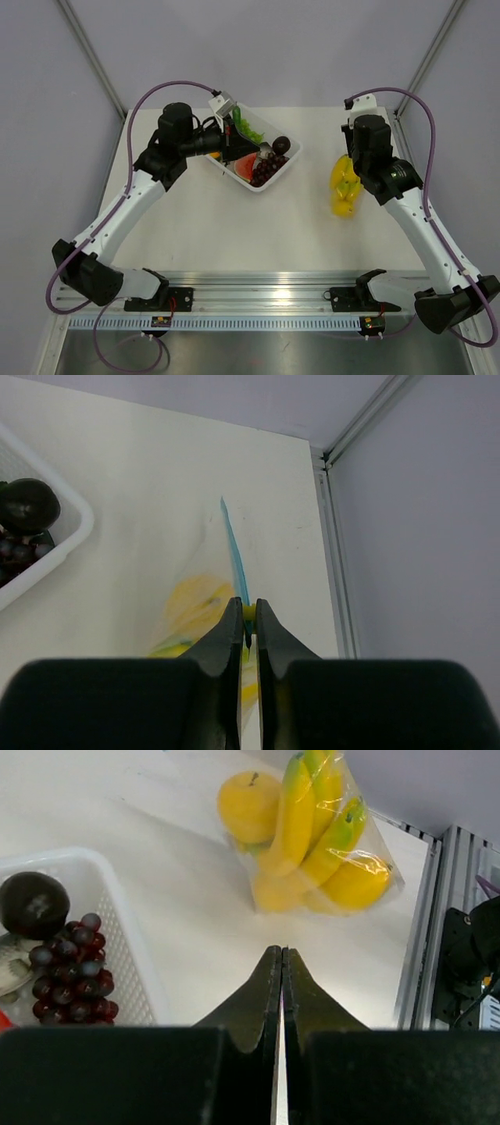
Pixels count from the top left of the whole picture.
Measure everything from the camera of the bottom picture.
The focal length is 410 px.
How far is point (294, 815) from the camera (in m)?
0.40
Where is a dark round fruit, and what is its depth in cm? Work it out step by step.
Position in the image: (31, 904)
Endpoints: (19, 936), (42, 874)
Apparent size = √((42 - 19)² + (936 - 874)²) = 66 px
True size ≈ 6.3 cm
Depth = focal length · true size / apparent size = 410 · 6.3 / 66 = 39.1 cm
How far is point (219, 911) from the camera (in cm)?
55.7
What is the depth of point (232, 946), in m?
0.54
